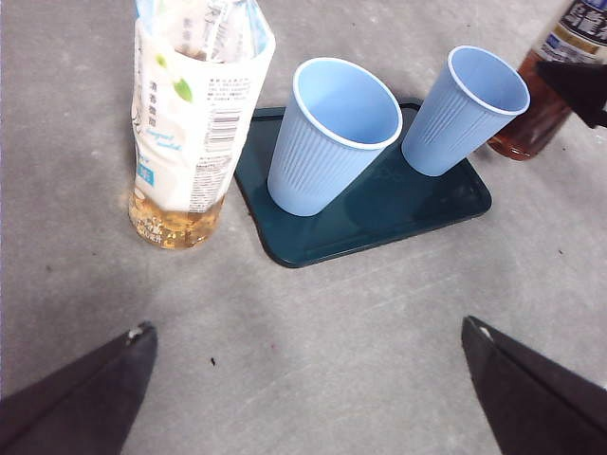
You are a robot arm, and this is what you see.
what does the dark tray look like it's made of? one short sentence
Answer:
It looks like it's made of plastic.
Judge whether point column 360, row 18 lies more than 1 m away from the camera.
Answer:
no
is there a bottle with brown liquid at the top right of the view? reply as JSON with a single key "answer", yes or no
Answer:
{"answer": "yes"}
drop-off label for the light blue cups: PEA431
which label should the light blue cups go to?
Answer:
Label PEA431
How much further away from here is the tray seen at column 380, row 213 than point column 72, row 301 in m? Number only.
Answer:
0.135
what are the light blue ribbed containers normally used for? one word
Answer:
drinking
